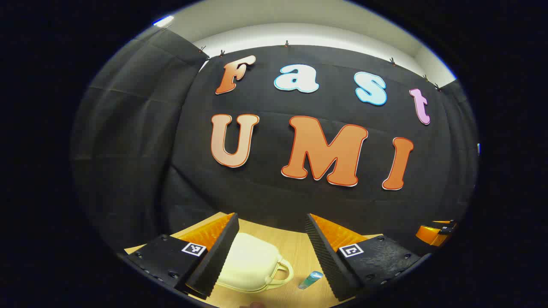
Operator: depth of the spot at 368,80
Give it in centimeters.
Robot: I'd say 46.5 cm.
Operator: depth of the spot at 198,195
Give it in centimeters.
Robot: I'd say 81.7 cm.
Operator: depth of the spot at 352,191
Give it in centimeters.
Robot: I'd say 57.2 cm.
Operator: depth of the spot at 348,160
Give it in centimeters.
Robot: I'd say 55.5 cm.
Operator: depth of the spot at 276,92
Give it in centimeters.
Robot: I'd say 61.3 cm.
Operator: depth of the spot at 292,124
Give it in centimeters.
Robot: I'd say 60.6 cm.
